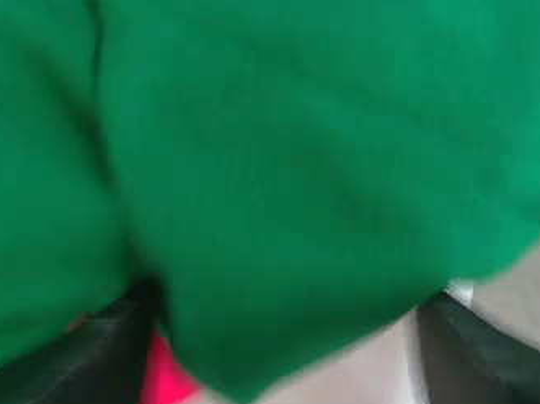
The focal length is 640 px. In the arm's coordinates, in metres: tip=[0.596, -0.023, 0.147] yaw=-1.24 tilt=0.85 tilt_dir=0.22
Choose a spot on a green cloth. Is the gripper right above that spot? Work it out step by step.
Green cloth: at (291, 67)
Going straight down, the gripper lands at: (290, 288)
Offset right in the picture ≈ -0.002 m
Offset up in the picture ≈ 0.048 m
Picture right, in the arm's axes = (cos(yaw), sin(yaw)) = (cos(-1.24), sin(-1.24)) = (0.325, -0.946)
Picture up, in the arm's axes = (-sin(yaw), cos(yaw)) = (0.946, 0.325)
Move = offset right * picture right + offset up * picture up = -0.002 * (0.325, -0.946) + 0.048 * (0.946, 0.325) = (0.045, 0.017) m
Goal = tip + move = (0.596, -0.023) + (0.045, 0.017) = (0.641, -0.006) m
Length of the move = sqrt(0.045^2 + 0.017^2) = 0.048 m
Lined up (within 0.02 m)? 0.048 >= 0.02, so no
